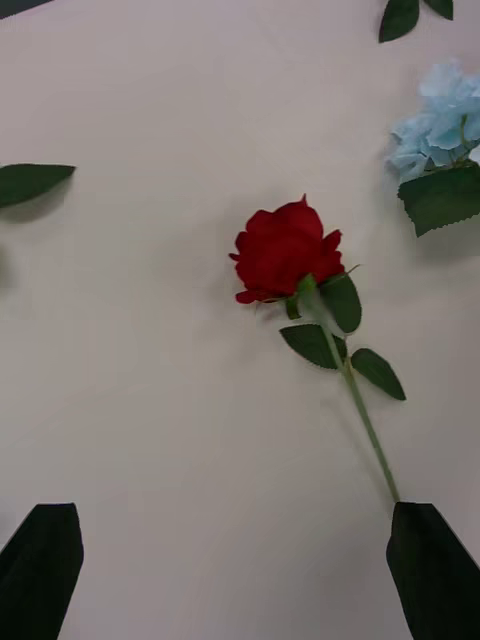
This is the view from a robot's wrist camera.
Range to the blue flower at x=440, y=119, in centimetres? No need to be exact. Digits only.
33
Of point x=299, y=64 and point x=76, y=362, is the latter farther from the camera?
No.
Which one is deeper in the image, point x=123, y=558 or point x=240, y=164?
point x=240, y=164
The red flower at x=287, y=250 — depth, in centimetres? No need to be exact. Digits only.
28
